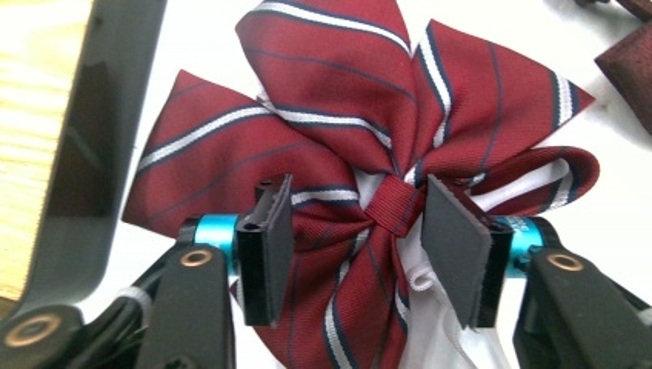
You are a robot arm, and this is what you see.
Need to know the nearer one: the spot at (x=474, y=319) or the spot at (x=220, y=154).
[A] the spot at (x=220, y=154)
[B] the spot at (x=474, y=319)
Answer: [B]
As seen in the photo, which lies farther from the camera: the spot at (x=503, y=246) or the spot at (x=531, y=180)?
[A] the spot at (x=531, y=180)
[B] the spot at (x=503, y=246)
Answer: [A]
Quick one: depth of the spot at (x=51, y=142)?
[A] 0.040 m
[B] 0.133 m
[C] 0.073 m
[D] 0.022 m
Answer: [B]
what is distance of the spot at (x=240, y=99) to the camera
[A] 0.180 m
[B] 0.123 m
Answer: [B]
What's the camera's distance to the spot at (x=325, y=172)?
[A] 0.099 m
[B] 0.062 m
Answer: [A]
How far apart, point to point, are the spot at (x=51, y=142) and the spot at (x=531, y=180)?
[A] 0.323 m
[B] 0.050 m
[C] 0.094 m
[D] 0.174 m
Answer: [D]
How far does the spot at (x=503, y=246) sit from the spot at (x=220, y=154)?
[A] 0.185 m
[B] 0.092 m
[C] 0.372 m
Answer: [B]
